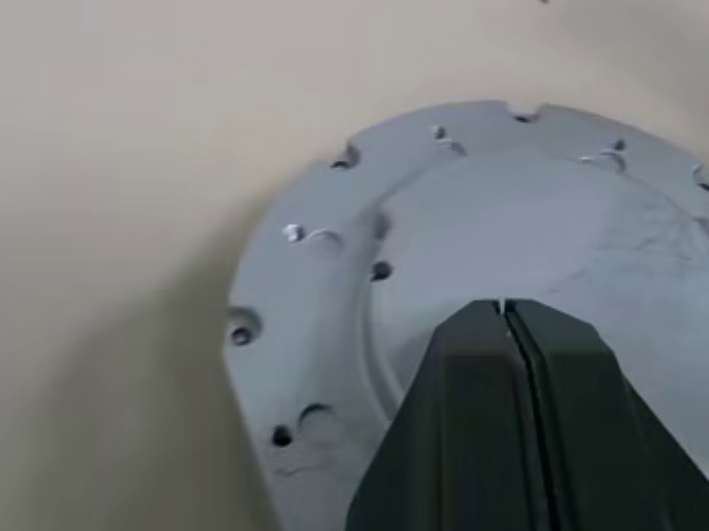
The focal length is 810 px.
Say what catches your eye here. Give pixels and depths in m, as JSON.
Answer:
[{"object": "round silvery lid", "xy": [571, 225], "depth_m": 0.117}]

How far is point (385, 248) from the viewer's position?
11.4 cm

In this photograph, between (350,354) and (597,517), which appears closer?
(597,517)

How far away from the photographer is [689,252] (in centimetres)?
11.5

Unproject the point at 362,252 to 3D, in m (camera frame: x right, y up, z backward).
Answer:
(0.002, 0.002, -0.117)

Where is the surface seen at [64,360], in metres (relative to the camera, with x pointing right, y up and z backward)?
(-0.048, -0.016, -0.140)

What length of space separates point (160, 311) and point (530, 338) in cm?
8.3

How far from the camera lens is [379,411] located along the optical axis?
100mm

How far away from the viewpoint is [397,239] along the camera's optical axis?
0.377 ft

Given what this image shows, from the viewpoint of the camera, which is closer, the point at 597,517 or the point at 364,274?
the point at 597,517

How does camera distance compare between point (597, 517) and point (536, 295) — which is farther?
point (536, 295)

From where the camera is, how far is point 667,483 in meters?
0.06

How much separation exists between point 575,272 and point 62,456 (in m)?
0.08

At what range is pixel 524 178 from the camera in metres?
0.12

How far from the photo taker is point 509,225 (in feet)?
0.38

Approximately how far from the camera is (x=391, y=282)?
4.32 inches

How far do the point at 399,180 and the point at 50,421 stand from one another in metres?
0.07

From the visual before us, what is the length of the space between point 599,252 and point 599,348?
1.64 inches
